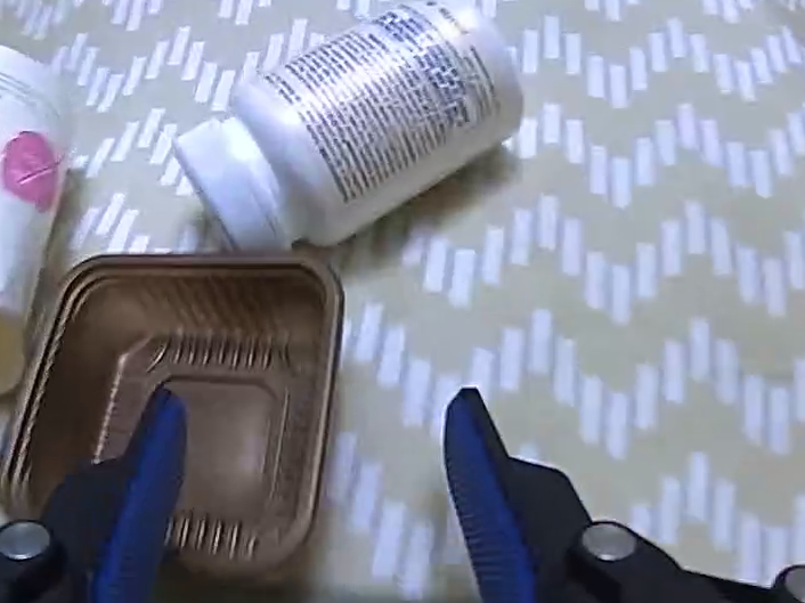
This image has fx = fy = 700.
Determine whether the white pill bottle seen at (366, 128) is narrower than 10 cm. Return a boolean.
True
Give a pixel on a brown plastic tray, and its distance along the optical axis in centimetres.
(206, 356), 16.3 cm
